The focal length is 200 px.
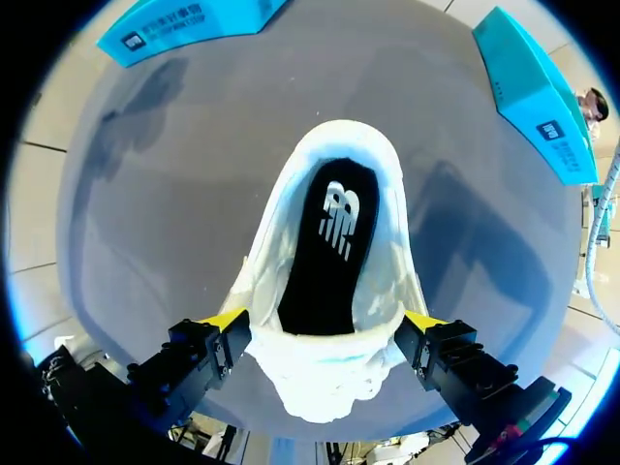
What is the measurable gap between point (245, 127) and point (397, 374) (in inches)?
14.27

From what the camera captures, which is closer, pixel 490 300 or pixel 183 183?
pixel 183 183

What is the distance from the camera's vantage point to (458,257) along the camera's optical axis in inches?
8.41

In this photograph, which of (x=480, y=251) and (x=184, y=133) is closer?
(x=184, y=133)

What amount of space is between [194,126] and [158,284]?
0.666ft

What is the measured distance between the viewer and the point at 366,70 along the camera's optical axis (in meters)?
0.188

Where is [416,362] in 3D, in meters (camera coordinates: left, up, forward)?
(-0.042, -0.056, 0.073)

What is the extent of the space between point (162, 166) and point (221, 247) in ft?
0.450

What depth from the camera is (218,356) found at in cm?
6.5

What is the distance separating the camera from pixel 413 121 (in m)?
0.197

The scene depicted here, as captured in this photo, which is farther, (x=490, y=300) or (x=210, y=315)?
(x=490, y=300)

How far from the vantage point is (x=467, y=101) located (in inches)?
7.78

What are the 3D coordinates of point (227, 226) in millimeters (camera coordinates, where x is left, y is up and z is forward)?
(100, 13, 195)

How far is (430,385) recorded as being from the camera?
0.059 metres

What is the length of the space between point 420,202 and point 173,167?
29.1cm

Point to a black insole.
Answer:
(325,251)

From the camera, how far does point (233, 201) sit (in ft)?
0.635

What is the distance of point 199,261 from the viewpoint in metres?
0.196
